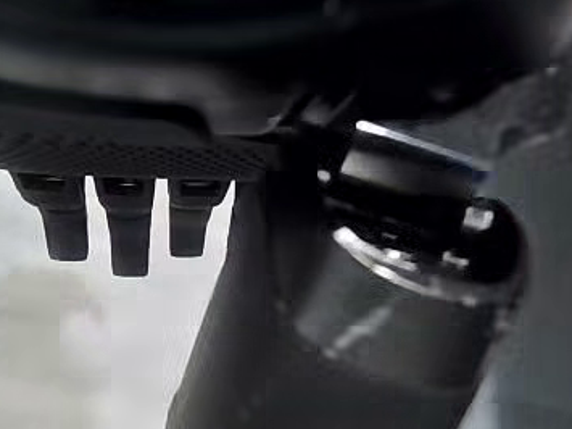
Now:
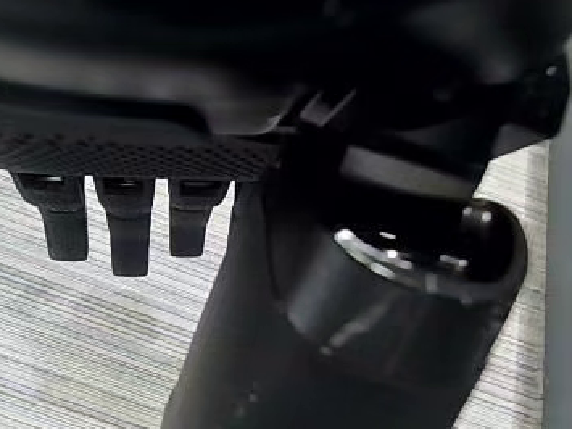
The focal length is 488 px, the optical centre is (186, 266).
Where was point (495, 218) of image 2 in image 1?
on the gripper
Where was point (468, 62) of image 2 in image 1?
on the gripper
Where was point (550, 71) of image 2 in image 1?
on the gripper
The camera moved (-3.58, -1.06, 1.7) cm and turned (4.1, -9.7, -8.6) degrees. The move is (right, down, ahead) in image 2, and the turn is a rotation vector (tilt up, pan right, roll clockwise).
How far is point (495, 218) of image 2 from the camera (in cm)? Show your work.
In image 1: it moves with the camera, so can't triangulate
Estimated depth ≈ 7.6 cm
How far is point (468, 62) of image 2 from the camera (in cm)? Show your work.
In image 1: it moves with the camera, so can't triangulate
Estimated depth ≈ 6.2 cm
